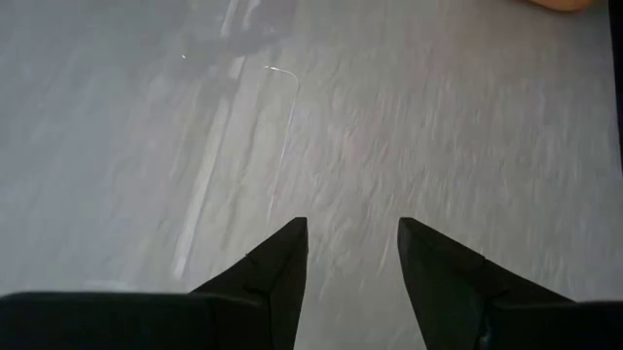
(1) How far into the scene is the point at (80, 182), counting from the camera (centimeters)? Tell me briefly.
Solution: The camera is separated from the point at (80, 182) by 25 cm.
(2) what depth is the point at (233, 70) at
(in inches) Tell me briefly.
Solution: The z-distance from the camera to the point at (233, 70) is 11 in.
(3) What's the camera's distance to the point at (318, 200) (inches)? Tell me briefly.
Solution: The point at (318, 200) lies at roughly 10 in from the camera.
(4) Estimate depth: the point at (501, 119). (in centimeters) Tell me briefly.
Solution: The point at (501, 119) has a depth from the camera of 30 cm.
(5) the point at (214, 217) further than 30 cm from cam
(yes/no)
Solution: no
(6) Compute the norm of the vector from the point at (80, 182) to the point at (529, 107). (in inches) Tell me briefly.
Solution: From the point at (80, 182) to the point at (529, 107) it is 16 in.
